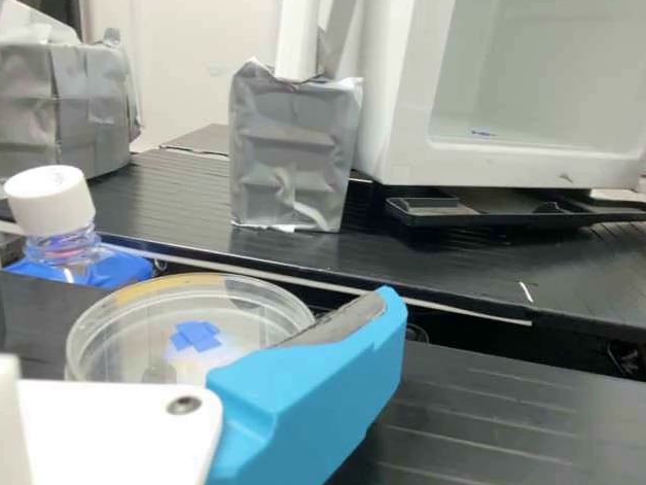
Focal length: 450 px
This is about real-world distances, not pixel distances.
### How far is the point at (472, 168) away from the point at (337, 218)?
12.8 cm

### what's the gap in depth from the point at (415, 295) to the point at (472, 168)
9.7 cm

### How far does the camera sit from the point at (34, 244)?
26.1 cm

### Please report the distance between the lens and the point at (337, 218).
36.1 cm

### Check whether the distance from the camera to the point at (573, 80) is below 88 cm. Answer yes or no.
Yes

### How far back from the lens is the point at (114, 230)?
33.1 cm

